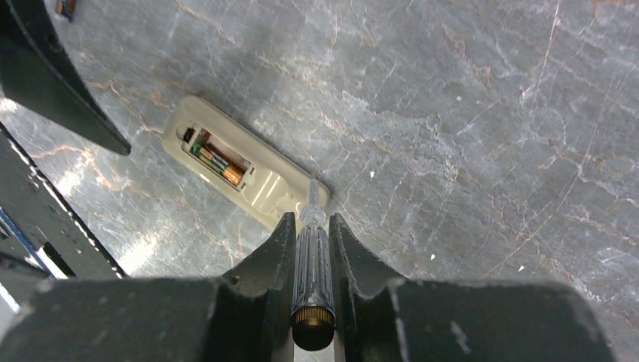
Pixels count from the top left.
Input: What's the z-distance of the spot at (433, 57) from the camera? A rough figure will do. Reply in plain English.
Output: It's roughly 21cm from the lens.
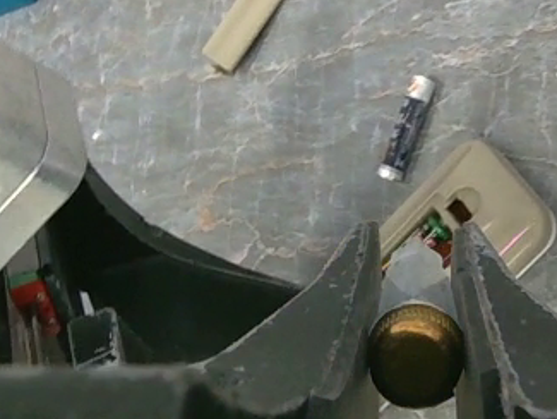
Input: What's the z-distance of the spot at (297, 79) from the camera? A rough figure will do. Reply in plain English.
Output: It's roughly 34cm from the lens.
